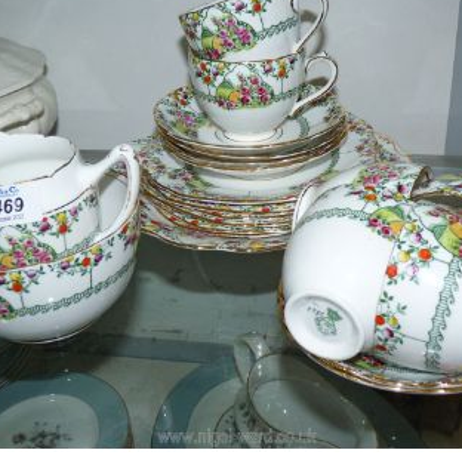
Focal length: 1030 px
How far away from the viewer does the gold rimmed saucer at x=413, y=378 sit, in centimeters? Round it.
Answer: The depth is 59cm.
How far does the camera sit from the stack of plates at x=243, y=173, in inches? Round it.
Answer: It's 29in away.
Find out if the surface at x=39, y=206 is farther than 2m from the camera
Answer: No
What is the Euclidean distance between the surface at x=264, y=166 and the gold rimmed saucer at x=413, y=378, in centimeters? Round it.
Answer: roughly 20cm
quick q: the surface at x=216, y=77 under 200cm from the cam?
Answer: Yes
